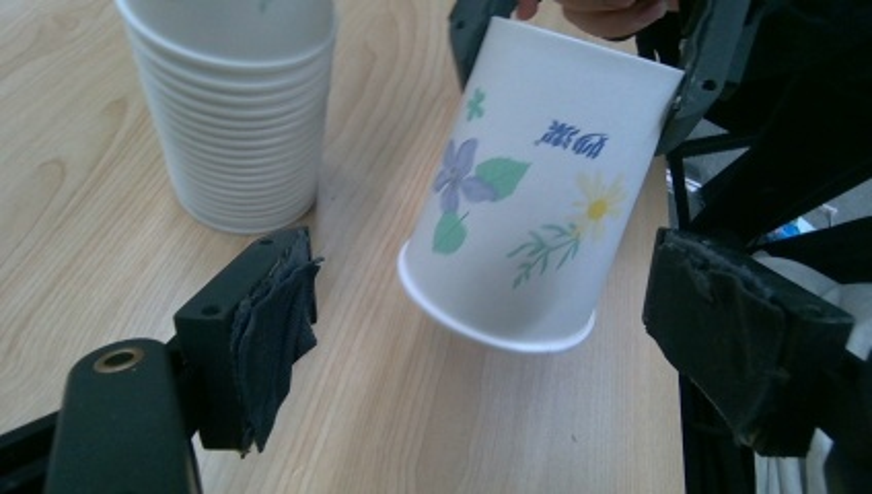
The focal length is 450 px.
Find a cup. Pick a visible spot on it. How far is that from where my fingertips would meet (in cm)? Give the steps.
Where the fingertips would meet: pixel (473, 276), depth ≈ 11.4 cm
Cup: pixel (506, 254), depth ≈ 13.1 cm
Ahead = object depth − fingertip depth = 13.1 − 11.4 = 1.7 cm
Right of the fingertips ≈ 1.1 cm
Down from the fingertips ≈ -0.5 cm
Straight-line distance = √(ahead² + right² + down²) = √(1.7² + 1.1² + (-0.5)²) = 2.1 cm
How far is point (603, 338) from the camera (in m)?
0.255
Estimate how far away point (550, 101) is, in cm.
11.6
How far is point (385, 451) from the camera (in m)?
0.191
